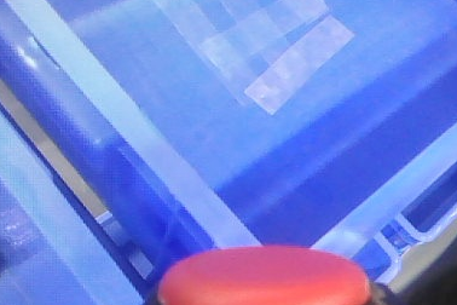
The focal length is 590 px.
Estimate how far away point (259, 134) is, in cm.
47.6
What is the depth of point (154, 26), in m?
0.483
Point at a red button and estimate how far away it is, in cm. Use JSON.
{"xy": [269, 299], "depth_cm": 8.3}
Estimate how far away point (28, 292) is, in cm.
36.5
